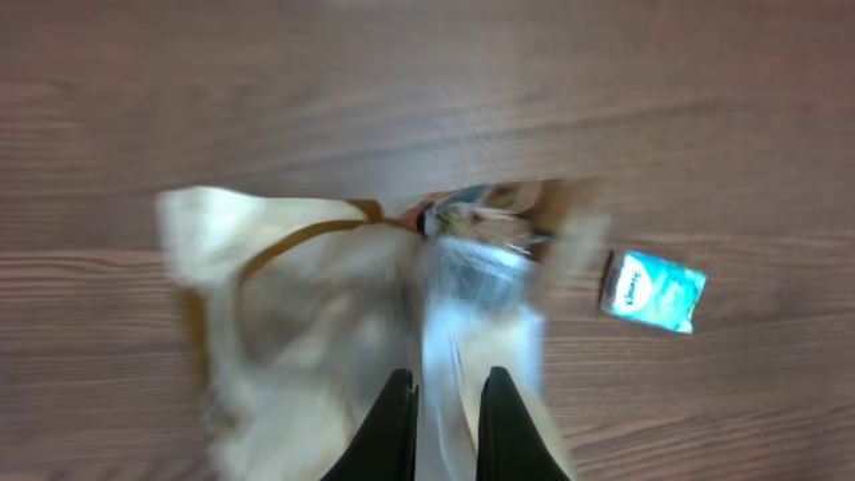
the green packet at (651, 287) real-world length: 7.5 centimeters
